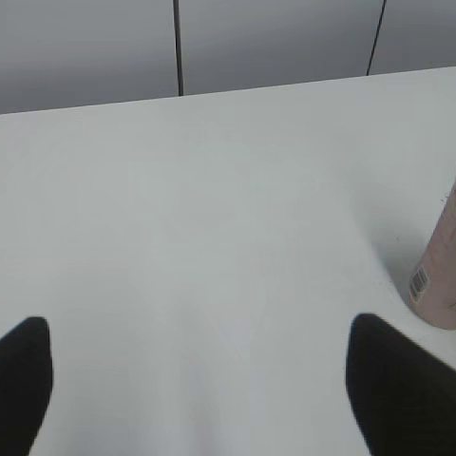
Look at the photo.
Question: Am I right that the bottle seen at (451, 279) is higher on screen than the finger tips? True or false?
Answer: true

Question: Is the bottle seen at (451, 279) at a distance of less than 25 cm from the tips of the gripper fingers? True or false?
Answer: false

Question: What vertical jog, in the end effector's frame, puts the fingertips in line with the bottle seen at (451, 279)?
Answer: down: 10.4 cm

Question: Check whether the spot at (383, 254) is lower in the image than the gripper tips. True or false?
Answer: false

